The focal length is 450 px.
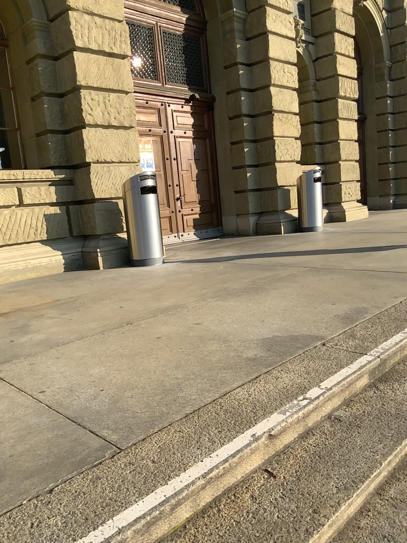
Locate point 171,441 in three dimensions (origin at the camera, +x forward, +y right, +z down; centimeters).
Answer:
(165, -11, 64)

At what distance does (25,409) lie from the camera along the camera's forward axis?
6.67 ft

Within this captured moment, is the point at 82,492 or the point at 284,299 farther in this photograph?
the point at 284,299

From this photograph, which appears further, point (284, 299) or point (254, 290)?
point (254, 290)

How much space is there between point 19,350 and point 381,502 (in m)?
2.18

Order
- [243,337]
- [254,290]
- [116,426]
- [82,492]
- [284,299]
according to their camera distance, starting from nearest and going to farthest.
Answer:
[82,492], [116,426], [243,337], [284,299], [254,290]

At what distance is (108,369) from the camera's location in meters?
2.44

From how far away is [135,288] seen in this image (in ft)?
14.2

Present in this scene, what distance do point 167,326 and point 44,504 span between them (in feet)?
5.88

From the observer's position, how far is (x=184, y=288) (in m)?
4.22

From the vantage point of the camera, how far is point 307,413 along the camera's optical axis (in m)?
1.90

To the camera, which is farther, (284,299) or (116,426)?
(284,299)

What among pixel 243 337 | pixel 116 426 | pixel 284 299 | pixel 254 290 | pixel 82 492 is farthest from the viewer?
pixel 254 290

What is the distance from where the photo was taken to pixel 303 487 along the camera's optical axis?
1.55 m

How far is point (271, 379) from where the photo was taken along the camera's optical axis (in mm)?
2117

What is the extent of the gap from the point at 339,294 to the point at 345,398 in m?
1.59

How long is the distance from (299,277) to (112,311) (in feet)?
6.27

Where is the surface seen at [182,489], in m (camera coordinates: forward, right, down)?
(1.42, -0.06, 0.71)

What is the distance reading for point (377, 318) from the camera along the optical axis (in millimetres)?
2902

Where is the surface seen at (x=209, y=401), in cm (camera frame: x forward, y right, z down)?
(195, 3, 58)

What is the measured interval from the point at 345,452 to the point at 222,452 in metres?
0.54

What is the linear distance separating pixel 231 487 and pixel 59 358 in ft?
4.72

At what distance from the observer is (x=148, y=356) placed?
2.58m
